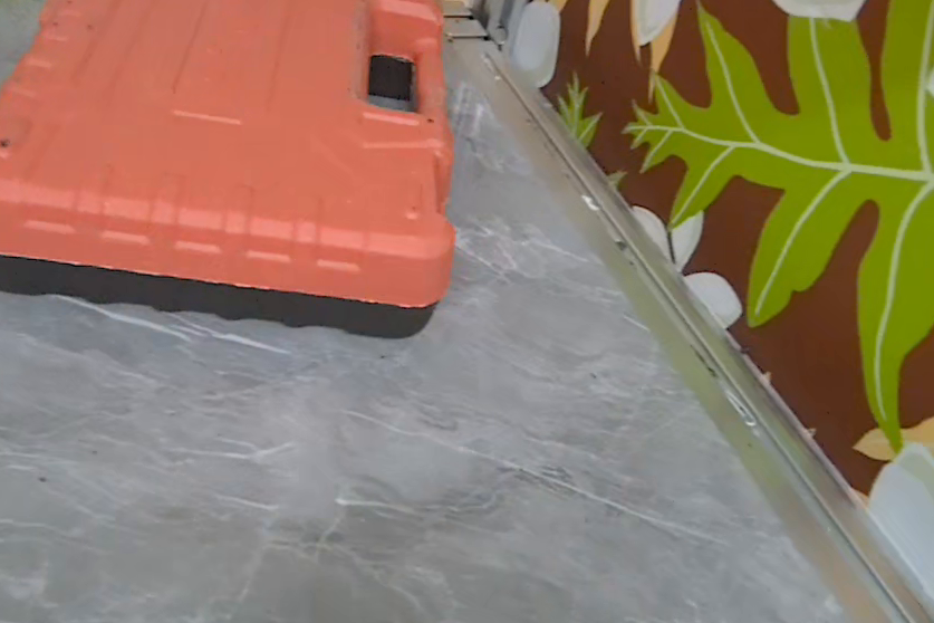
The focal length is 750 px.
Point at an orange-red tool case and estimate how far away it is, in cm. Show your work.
Position in the image: (209, 132)
Edge pixels: (17, 67), (448, 124)
Span in pixels = sqrt((448 - 17)^2 + (124 - 67)^2) = 435 px
Physical span: about 18.3 cm
Distance = focal length * physical span / span in pixels = 750 * 18.3 / 435 = 31.6 cm
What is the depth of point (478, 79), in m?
0.509
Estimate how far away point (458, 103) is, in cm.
47.2
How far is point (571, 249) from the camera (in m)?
0.395
